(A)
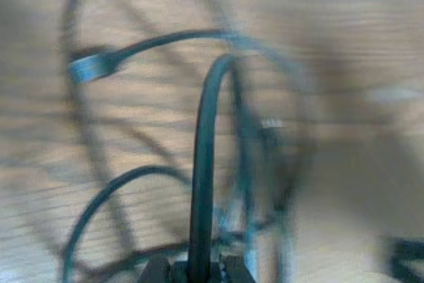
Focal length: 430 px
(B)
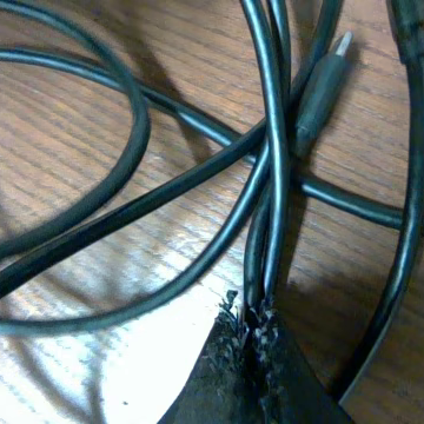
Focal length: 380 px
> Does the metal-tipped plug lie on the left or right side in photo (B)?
right
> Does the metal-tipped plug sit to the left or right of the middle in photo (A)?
left
